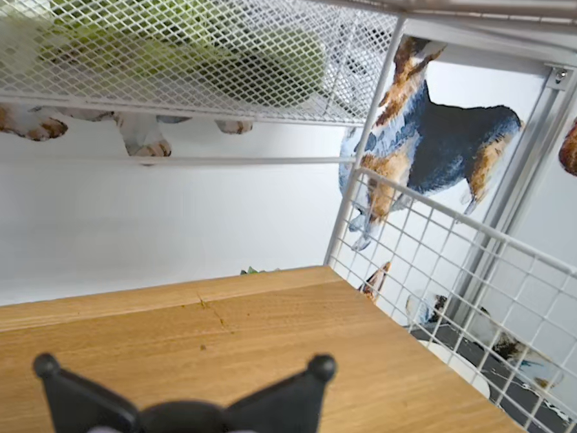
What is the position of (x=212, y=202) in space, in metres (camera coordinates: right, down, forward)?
(-0.088, -0.015, 0.482)

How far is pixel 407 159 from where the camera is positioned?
0.644 meters

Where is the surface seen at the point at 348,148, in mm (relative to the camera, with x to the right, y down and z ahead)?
(67, -78, 566)

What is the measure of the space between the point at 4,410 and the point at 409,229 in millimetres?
633

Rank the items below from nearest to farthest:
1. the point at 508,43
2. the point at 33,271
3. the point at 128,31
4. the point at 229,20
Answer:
the point at 128,31 < the point at 229,20 < the point at 33,271 < the point at 508,43

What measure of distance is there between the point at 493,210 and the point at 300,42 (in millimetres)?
567

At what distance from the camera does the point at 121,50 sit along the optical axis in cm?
25.0

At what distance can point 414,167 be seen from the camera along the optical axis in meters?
0.657

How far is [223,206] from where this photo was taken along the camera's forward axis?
0.492 m

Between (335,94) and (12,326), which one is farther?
(335,94)

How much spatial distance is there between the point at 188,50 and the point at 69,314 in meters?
0.172

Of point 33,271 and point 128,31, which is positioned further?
point 33,271

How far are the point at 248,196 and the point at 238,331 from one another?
0.973 ft

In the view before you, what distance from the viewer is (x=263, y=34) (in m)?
0.304

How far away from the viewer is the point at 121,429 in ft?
0.211

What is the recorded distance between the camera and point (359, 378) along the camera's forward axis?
216mm

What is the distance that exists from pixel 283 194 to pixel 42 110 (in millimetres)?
284

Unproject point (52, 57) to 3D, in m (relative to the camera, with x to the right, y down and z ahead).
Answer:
(-0.136, -0.086, 0.228)

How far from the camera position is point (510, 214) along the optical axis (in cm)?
76.7

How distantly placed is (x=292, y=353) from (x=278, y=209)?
329mm

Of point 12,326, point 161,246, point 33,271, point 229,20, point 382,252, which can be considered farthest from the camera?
point 382,252

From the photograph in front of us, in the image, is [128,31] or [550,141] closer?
[128,31]

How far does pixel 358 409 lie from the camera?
7.77 inches
